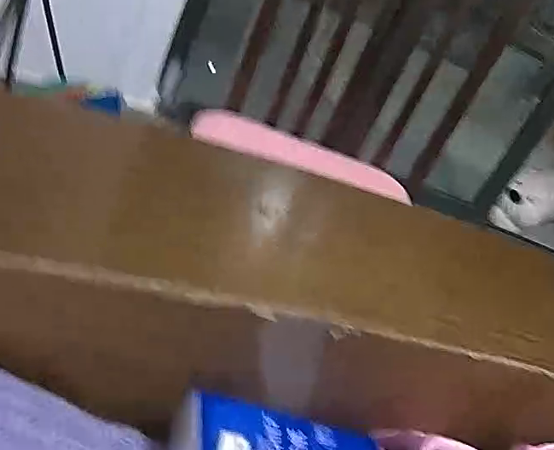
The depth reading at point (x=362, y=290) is 33.0 cm.
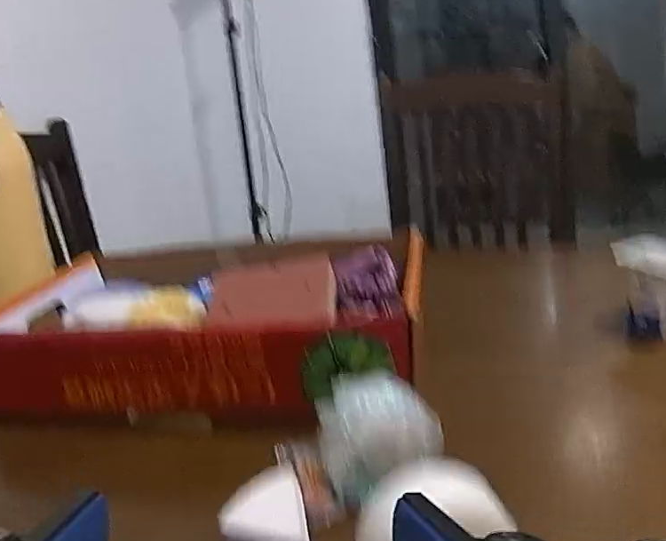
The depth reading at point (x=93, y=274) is 61.2 cm.
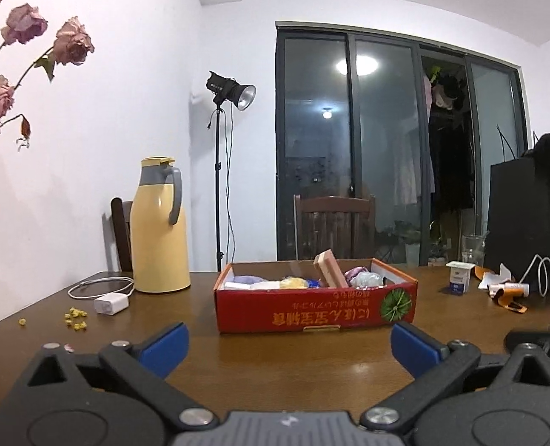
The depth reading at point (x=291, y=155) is 225.9 cm.
